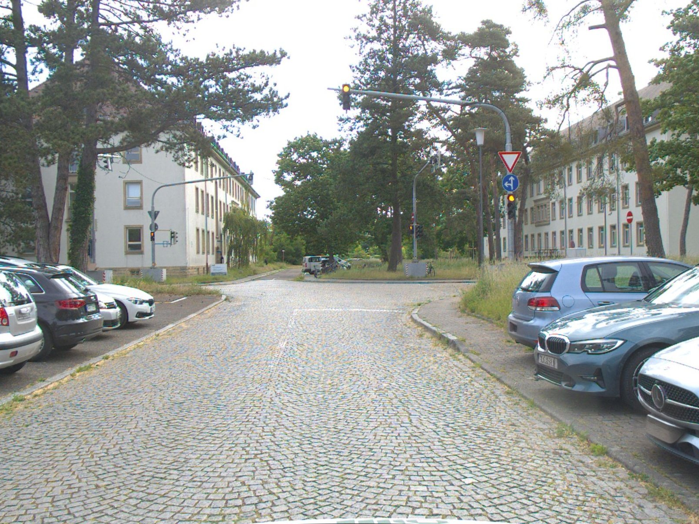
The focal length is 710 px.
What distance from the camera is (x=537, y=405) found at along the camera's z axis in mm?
7691

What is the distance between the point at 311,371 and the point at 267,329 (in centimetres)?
641

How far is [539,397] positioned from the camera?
7924 millimetres

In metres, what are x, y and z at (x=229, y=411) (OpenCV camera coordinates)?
(-1.23, 1.46, 7.27)

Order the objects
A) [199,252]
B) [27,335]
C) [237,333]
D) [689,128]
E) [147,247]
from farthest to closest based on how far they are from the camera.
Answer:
[199,252]
[147,247]
[689,128]
[237,333]
[27,335]

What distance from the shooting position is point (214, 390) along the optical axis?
8.57 meters

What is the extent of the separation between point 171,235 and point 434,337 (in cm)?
4629

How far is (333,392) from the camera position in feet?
26.8

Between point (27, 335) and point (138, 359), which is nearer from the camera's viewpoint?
point (27, 335)

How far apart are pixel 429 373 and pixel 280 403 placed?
265cm

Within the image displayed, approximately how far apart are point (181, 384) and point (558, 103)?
72.5ft

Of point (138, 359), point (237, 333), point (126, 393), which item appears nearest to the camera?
point (126, 393)

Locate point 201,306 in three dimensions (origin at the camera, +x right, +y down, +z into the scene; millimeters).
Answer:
(-5166, 1482, 24690)

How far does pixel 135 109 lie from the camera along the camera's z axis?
28.9 metres

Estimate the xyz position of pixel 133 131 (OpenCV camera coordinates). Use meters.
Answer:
(-8.85, -5.10, 28.90)

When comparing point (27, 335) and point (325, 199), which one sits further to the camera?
point (325, 199)

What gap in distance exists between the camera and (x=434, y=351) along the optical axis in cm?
1213

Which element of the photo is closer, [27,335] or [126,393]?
[126,393]

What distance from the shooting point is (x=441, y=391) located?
8.41 metres

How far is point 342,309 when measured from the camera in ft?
69.9

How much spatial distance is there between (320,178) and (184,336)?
49855 mm

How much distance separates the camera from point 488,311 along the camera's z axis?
52.6ft

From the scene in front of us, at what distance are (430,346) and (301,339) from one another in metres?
2.60
